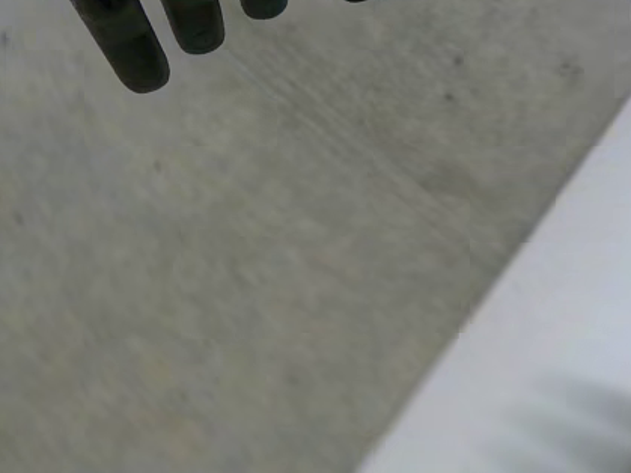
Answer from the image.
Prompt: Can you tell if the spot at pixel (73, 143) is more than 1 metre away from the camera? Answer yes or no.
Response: No.

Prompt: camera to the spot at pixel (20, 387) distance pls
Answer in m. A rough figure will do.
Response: I'd say 0.53 metres.

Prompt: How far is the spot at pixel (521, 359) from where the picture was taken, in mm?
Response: Estimated at 417 millimetres.

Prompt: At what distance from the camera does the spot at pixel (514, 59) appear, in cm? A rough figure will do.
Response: I'd say 59 centimetres.

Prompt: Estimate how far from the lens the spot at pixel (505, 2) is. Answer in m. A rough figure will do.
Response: 0.60 metres from the camera.

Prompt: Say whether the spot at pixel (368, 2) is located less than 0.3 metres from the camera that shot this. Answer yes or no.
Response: No.

